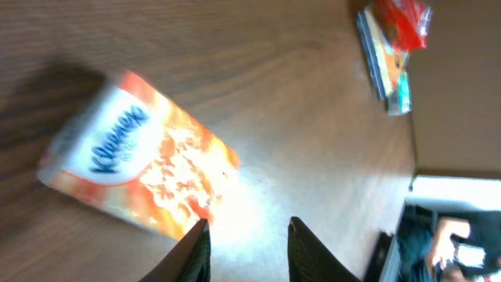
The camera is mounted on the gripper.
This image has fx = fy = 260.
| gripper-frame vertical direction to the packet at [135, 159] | Up |
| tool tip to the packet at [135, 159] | 5 centimetres |
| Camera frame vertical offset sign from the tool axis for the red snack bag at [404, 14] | Up |
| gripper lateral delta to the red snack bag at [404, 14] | 21 centimetres right |
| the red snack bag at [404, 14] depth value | 34 centimetres |
